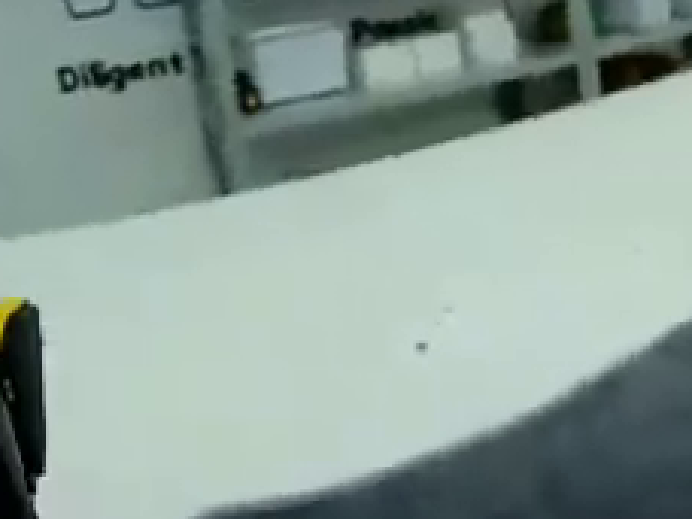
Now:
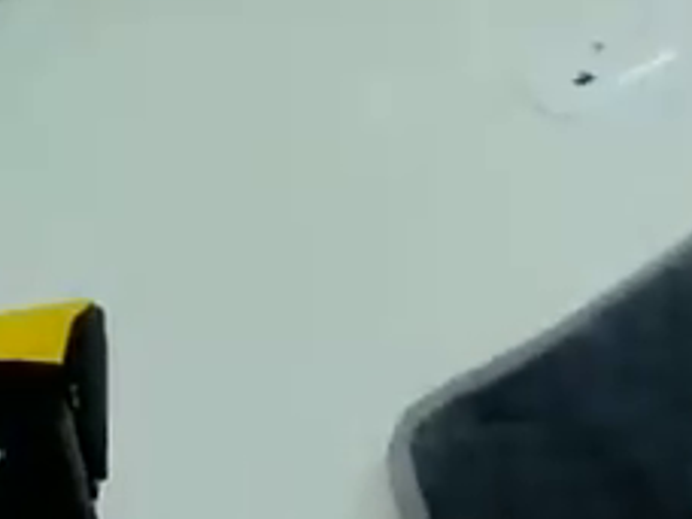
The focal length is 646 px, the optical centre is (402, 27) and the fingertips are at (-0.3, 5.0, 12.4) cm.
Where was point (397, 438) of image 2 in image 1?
out of view
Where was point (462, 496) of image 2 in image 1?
out of view
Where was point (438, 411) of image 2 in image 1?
[225, 517]
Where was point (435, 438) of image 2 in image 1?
out of view
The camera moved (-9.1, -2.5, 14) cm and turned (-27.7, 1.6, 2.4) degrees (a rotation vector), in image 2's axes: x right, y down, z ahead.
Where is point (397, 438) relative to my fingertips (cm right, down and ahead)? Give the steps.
Match in image 1: out of view, so can't triangulate
Depth by eye: about 19.3 cm
Right of the camera: about -0.2 cm
Down from the camera: about 14.4 cm
Offset = (right, down, depth) - fingertips = (-0.2, 14.4, 19.3) - (-0.3, 5.0, 12.4) = (0.1, 9.4, 6.9) cm
If I closed now, would that point be between the fingertips? no
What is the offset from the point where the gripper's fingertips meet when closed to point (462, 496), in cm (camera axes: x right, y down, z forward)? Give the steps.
Match in image 1: out of view, so can't triangulate
Depth by eye: about 16.7 cm
Right of the camera: about 2.0 cm
Down from the camera: about 15.1 cm
Offset = (right, down, depth) - fingertips = (2.0, 15.1, 16.7) - (-0.3, 5.0, 12.4) = (2.3, 10.1, 4.3) cm
If I closed now, would that point be between the fingertips? no
